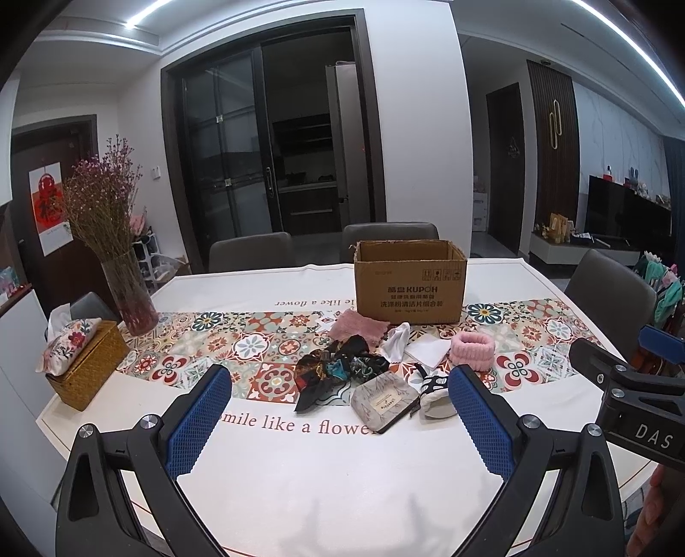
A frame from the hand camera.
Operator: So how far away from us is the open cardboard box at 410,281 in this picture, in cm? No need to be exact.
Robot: 51cm
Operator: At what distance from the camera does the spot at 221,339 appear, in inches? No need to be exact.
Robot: 23in
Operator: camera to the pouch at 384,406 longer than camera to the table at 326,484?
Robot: yep
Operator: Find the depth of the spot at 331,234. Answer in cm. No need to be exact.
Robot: 364cm
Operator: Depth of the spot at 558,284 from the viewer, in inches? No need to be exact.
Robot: 76in
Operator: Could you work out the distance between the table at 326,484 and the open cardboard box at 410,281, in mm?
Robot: 396mm
